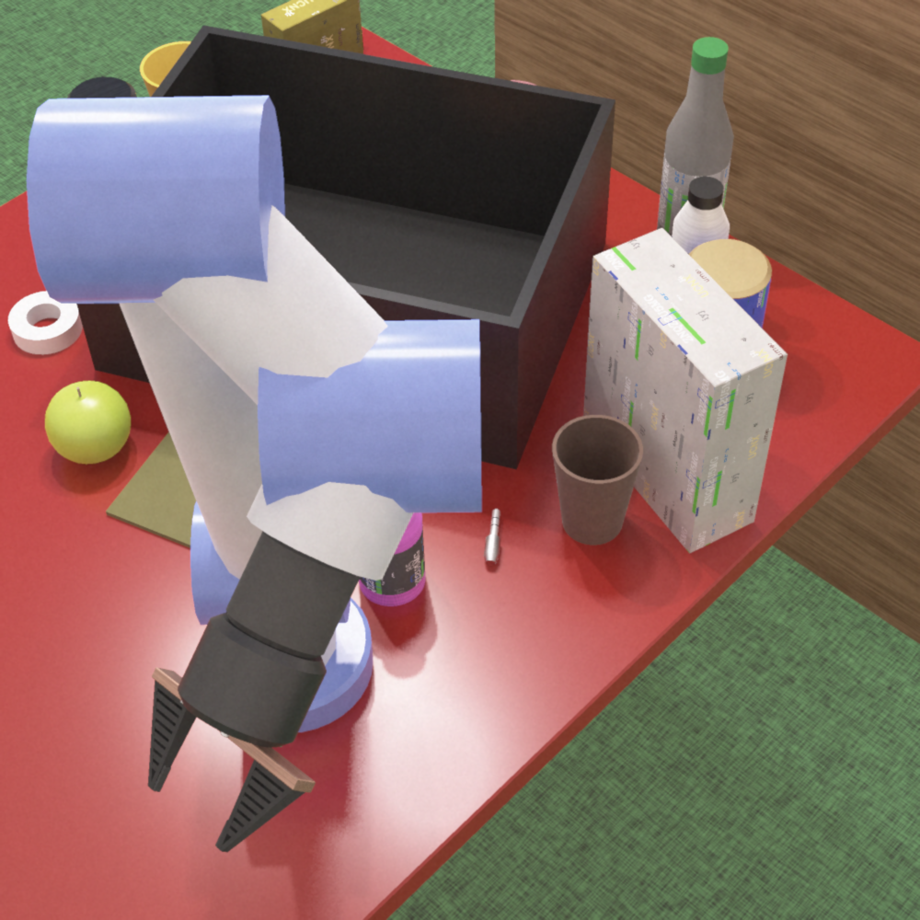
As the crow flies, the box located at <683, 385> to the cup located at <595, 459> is 14 centimeters.
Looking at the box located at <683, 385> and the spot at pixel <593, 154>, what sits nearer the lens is the box located at <683, 385>.
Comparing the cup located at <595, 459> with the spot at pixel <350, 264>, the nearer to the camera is the cup located at <595, 459>.
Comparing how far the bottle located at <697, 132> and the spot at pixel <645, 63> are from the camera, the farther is the spot at pixel <645, 63>.
